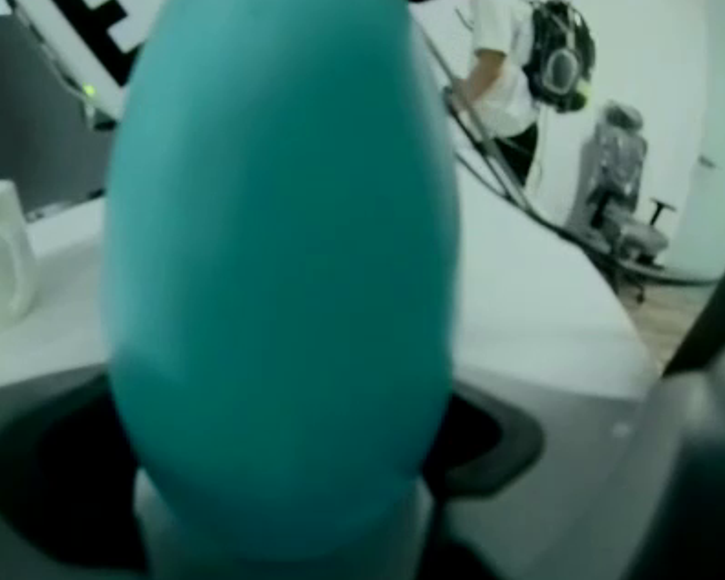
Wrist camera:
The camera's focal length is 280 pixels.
Input: distance camera the point at [268, 205]
(in cm) Number only.
Output: 4.3
Input: distance camera the point at [365, 123]
(in cm) Number only.
Output: 4.4
Input: distance camera the point at [498, 322]
(in cm) Number only.
Output: 17.7
Input: distance camera the point at [387, 374]
(in cm) Number only.
Output: 5.8
Input: distance camera the point at [92, 359]
(in cm) Number only.
Output: 9.5
